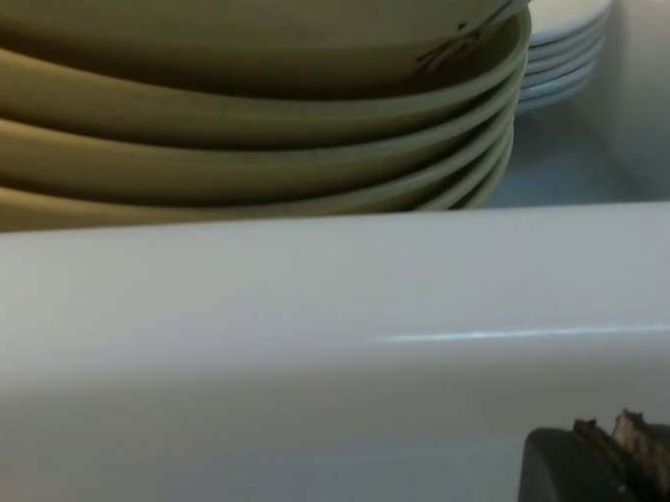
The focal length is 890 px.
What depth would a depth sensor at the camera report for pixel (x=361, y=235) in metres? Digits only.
0.127
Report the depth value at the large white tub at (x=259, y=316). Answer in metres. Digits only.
0.117
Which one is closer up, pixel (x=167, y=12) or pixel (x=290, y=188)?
pixel (x=167, y=12)
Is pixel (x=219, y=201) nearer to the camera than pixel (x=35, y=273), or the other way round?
pixel (x=35, y=273)
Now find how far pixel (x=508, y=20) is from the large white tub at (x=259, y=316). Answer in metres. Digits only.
0.131
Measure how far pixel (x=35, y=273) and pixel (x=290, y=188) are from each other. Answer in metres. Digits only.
0.085
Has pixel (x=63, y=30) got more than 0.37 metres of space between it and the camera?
No
